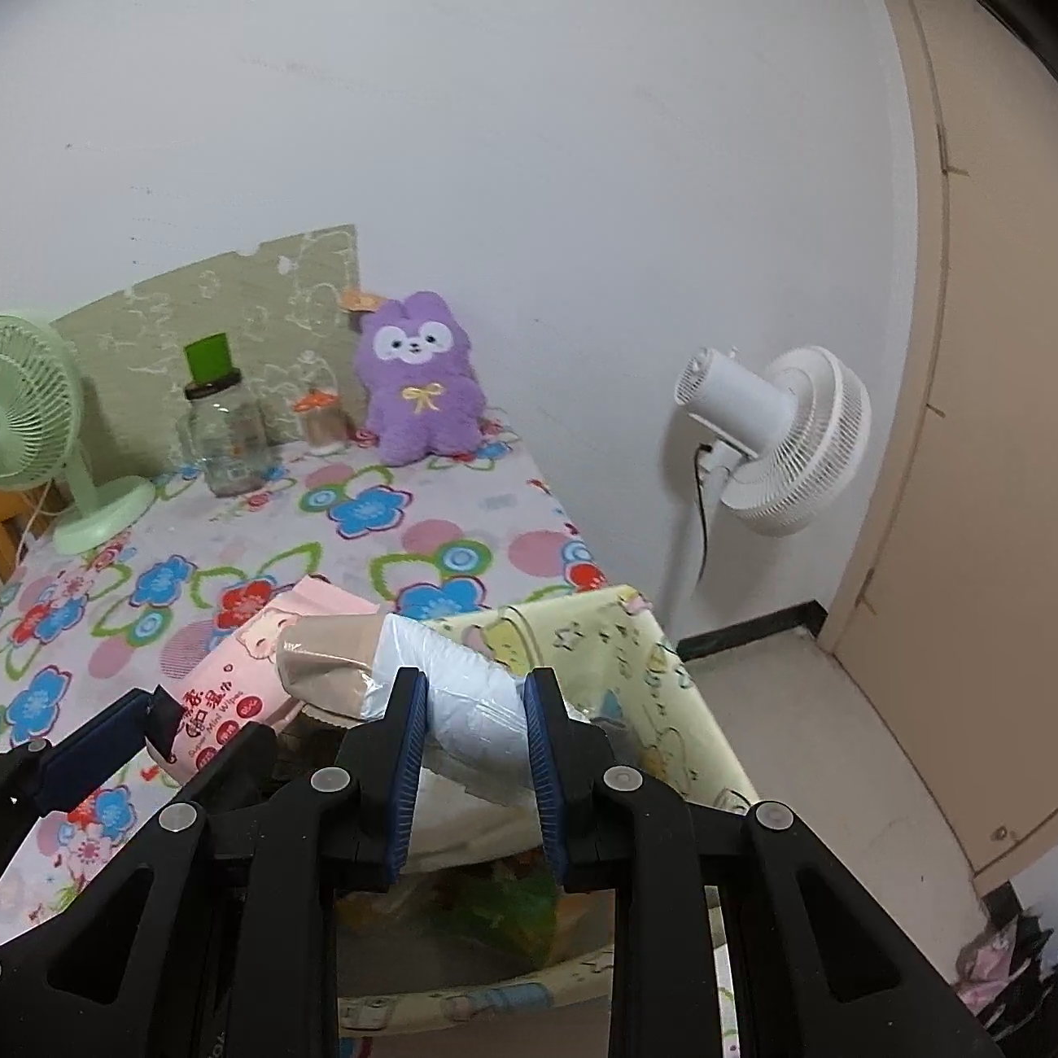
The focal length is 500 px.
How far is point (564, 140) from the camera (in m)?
0.481
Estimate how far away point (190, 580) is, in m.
0.418
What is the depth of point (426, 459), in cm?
56.1
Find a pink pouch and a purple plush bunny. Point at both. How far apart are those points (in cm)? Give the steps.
Pink pouch: pixel (235, 688), depth ~ 14.0 cm
Purple plush bunny: pixel (412, 358), depth ~ 52.9 cm
Gap in the image plane ~ 26.4 cm
Depth gap = 52.9 - 14.0 = 38.9 cm
Total distance = sqrt(gap in the image plane**2 + depth gap**2) = sqrt(26.4**2 + 38.9**2) = 47.0 cm
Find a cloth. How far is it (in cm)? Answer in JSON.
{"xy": [435, 538], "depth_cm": 43.6}
